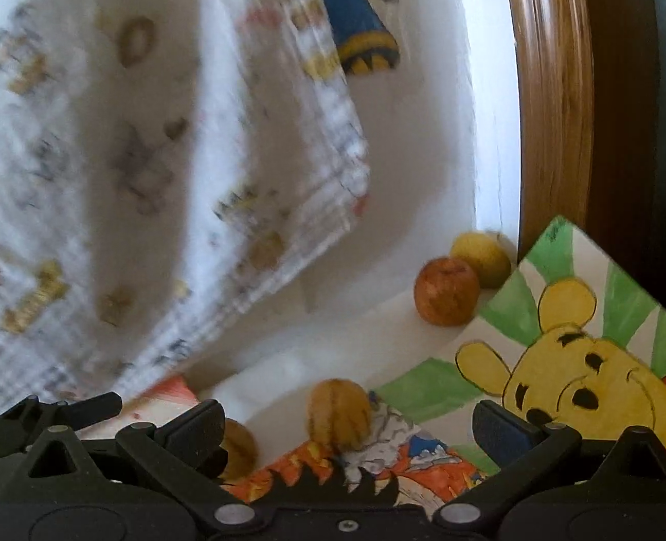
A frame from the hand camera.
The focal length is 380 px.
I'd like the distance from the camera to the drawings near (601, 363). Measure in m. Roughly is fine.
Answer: about 0.27 m
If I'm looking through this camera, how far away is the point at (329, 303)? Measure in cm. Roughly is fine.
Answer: about 38 cm
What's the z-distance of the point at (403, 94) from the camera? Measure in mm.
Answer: about 332 mm
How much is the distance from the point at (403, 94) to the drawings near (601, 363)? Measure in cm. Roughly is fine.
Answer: about 30 cm
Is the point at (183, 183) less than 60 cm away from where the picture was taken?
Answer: yes
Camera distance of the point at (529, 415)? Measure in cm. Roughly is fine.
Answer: about 25 cm
